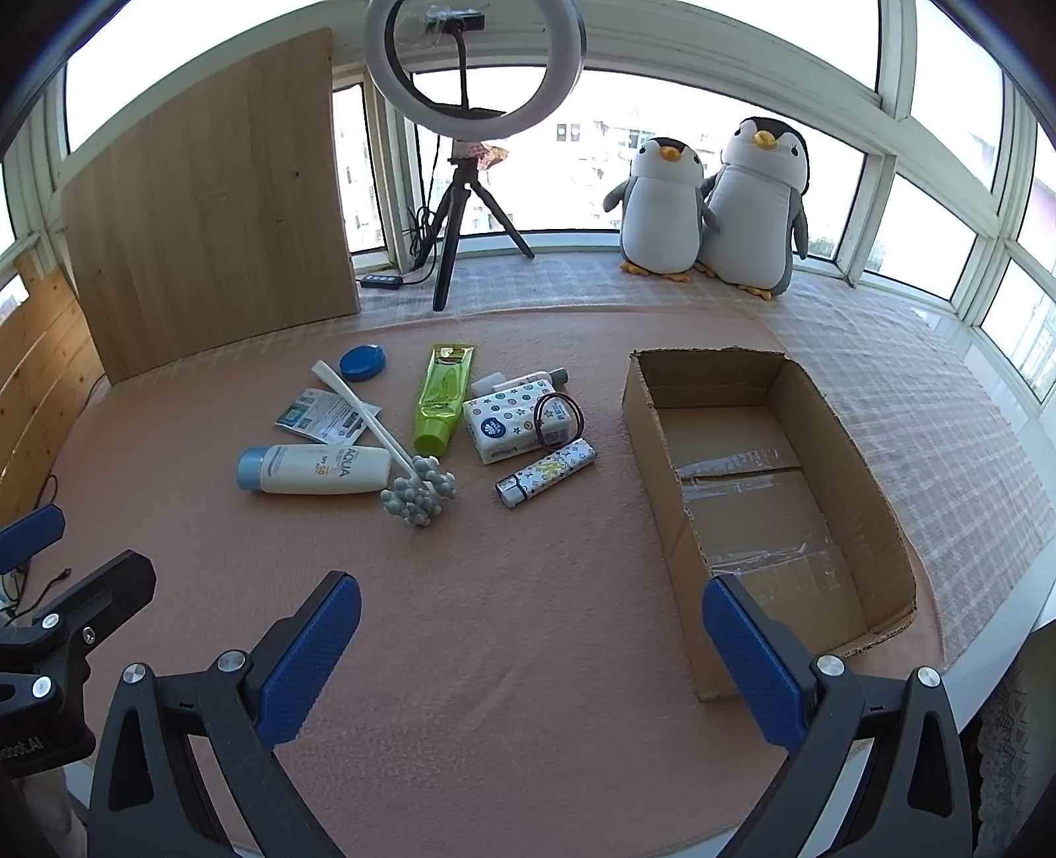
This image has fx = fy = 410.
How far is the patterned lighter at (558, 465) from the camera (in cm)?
32.4
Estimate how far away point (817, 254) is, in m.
0.64
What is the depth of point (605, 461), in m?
0.33
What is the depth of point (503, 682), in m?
0.22
